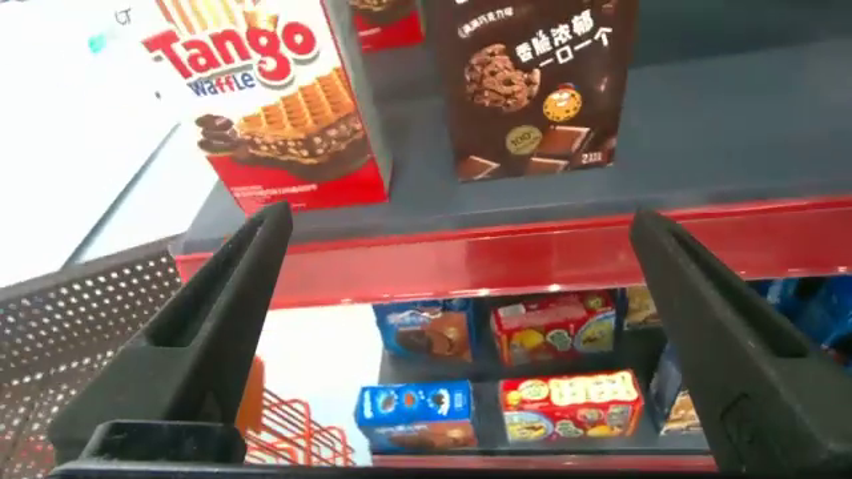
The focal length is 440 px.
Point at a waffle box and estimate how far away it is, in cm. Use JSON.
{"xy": [534, 55], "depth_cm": 20.0}
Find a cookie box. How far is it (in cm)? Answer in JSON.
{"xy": [557, 406], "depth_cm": 47.6}
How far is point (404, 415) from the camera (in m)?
0.500
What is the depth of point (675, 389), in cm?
44.7
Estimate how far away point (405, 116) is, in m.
0.321
